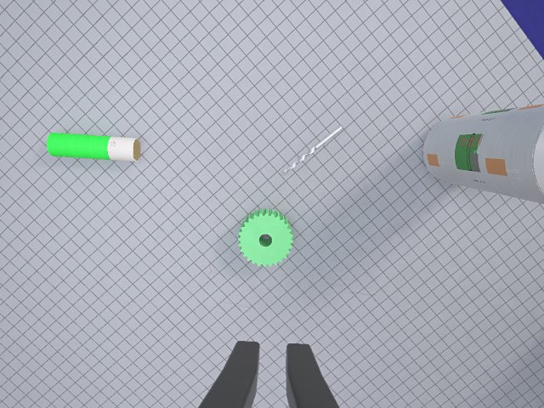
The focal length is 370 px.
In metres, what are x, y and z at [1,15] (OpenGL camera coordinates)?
(-0.206, 0.143, -0.281)

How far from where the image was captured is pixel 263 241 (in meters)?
0.303

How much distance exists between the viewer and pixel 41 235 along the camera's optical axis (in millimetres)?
309

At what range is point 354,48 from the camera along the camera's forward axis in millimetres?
288

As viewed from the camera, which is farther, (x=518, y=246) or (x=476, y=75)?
(x=518, y=246)

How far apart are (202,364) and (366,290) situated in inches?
6.28

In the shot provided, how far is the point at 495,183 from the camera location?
0.212 m

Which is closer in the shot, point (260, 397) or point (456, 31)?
point (456, 31)

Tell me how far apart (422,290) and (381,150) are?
0.128 meters

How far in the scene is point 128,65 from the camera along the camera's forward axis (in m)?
0.288

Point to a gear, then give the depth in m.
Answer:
(262, 246), 0.289 m

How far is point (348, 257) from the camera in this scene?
0.315 metres

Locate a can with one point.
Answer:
(490, 151)

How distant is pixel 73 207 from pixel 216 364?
0.598 ft

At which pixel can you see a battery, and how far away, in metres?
(93,147), 0.280 metres

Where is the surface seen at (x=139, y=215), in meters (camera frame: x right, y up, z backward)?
(-0.110, -0.010, -0.307)

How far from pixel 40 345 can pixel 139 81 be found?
24.5 centimetres

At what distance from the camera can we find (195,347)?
32.7 centimetres

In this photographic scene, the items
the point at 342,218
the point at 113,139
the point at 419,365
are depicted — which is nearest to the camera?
the point at 113,139

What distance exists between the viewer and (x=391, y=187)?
1.004ft
